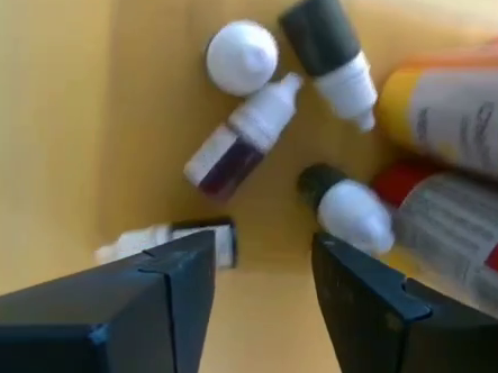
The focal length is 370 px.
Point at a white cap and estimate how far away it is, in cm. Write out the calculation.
Pixel: (243, 44)
Opposite edges: (215, 84), (268, 31)
Span in pixels = sqrt((268 - 215)**2 + (84 - 31)**2) = 75 px
True span ~ 2.2 cm
Depth = focal length * true span / span in pixels = 370 * 2.2 / 75 = 10.9 cm
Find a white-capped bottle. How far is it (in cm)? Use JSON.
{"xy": [353, 215], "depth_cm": 10.7}
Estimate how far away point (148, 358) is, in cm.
5.0
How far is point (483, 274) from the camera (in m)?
0.090
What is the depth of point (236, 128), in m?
0.117
